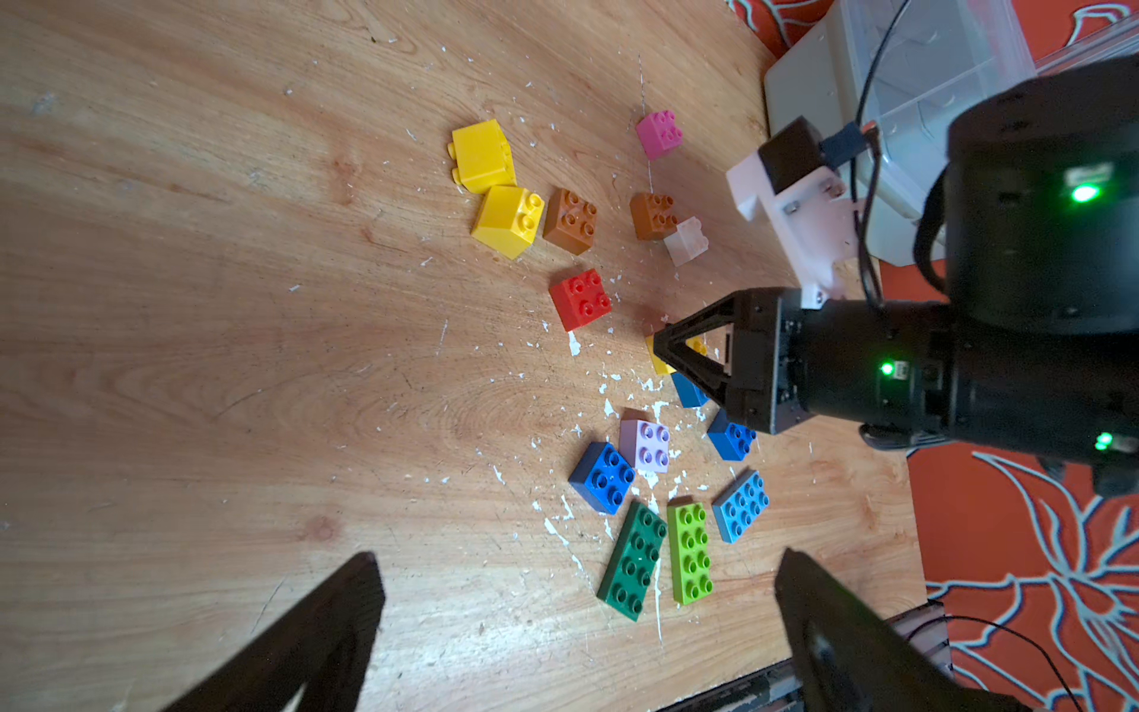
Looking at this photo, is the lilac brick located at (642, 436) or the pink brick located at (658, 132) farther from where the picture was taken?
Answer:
The pink brick.
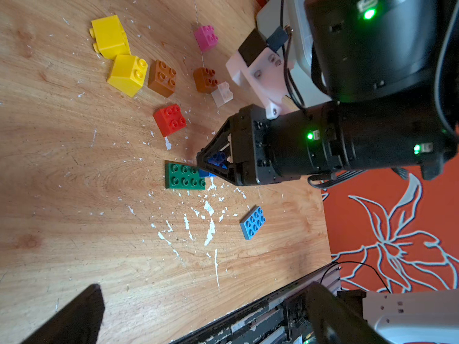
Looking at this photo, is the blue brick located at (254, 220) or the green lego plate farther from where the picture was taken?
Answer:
The blue brick.
